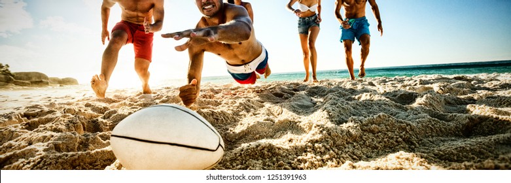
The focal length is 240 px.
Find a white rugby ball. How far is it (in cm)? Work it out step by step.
Position in the image: (166, 140)
Edges: (111, 137), (222, 142)
Size in the image = √((222 − 111)² + (142 − 137)²) = 111 px
True size ≈ 26.0 cm
Distance = focal length × true size ÷ size in the image = 240 × 26.0 ÷ 111 = 56.2 cm
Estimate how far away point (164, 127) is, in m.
0.569
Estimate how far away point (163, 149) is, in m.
0.552
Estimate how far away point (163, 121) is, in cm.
57.7
